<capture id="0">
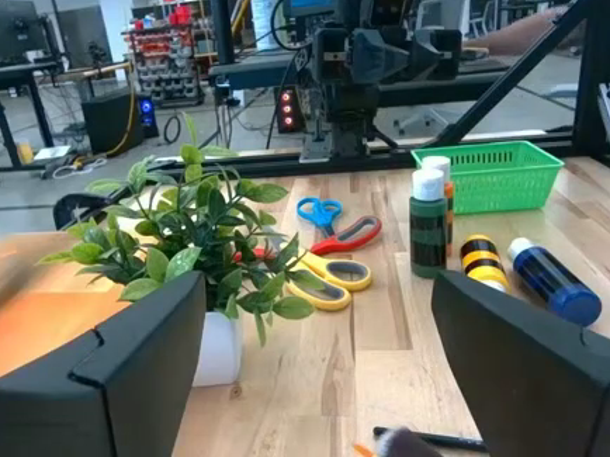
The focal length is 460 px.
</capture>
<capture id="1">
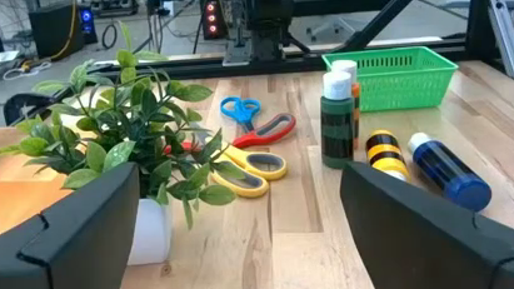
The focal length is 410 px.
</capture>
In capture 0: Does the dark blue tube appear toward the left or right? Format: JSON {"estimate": "right"}
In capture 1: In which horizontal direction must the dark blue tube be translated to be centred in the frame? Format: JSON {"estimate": "left"}
